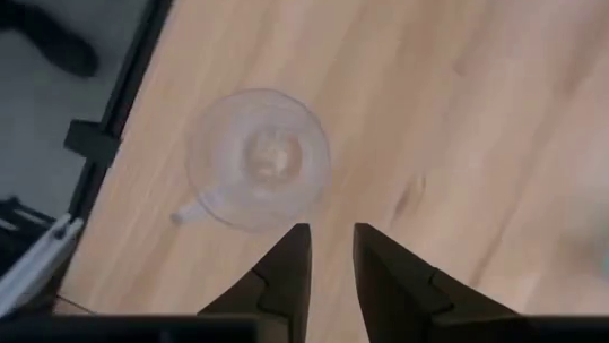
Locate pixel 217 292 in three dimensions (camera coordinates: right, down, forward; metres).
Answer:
(-0.068, 0.095, 0.288)

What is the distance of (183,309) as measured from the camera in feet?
0.945

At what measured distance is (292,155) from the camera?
0.276 metres

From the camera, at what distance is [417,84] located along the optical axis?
266mm

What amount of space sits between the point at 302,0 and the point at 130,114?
0.512 ft

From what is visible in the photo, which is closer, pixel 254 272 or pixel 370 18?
pixel 254 272

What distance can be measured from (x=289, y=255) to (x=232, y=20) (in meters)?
0.235

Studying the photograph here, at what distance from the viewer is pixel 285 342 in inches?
2.44

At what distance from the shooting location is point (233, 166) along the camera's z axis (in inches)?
11.02

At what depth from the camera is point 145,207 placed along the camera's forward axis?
287mm

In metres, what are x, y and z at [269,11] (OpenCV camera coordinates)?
(-0.026, -0.116, 0.270)

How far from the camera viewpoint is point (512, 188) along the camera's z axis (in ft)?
1.019

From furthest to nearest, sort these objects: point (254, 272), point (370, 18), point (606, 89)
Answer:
1. point (606, 89)
2. point (370, 18)
3. point (254, 272)

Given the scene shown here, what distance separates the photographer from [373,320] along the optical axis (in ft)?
0.302

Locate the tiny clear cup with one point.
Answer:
[260,157]

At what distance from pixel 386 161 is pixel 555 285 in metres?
0.195

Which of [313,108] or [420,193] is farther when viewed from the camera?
[420,193]

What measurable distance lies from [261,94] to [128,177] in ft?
0.401
